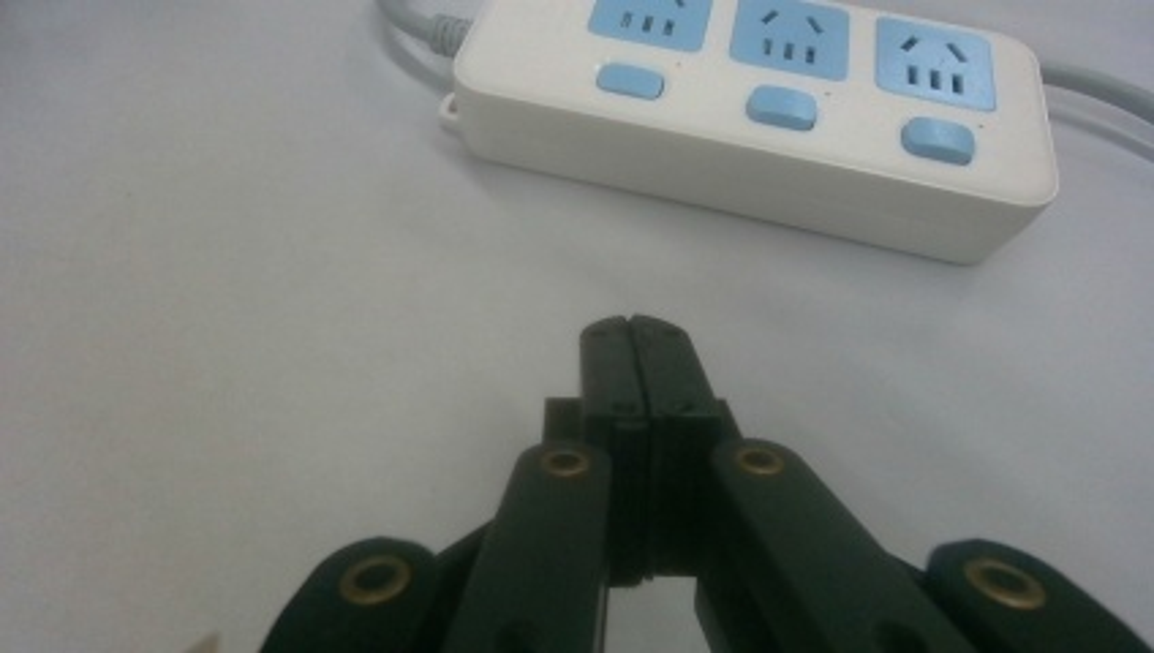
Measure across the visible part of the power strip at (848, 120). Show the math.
Physical span ≈ 16.5 cm
Edges: (468, 36), (1055, 166)
Span in the image = √((1055 - 468)² + (166 - 36)²) = 601 px
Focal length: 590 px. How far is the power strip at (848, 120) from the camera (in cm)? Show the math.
Depth = focal length · physical span / span in the image = 590 · 16.5 / 601 = 16.2 cm
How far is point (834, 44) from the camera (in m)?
0.17
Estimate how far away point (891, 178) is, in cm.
15.3
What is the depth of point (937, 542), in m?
0.14
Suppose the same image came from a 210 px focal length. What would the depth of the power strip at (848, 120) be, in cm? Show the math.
Depth = focal length · physical span / span in the image = 210 · 16.5 / 601 = 5.8 cm
